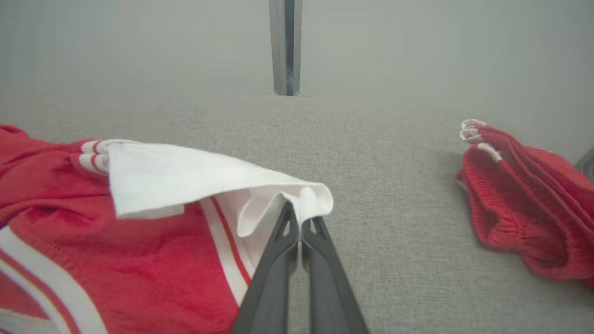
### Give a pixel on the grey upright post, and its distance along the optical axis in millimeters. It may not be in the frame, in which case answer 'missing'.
x=280, y=46, 564 mm

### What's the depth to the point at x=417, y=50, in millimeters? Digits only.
539

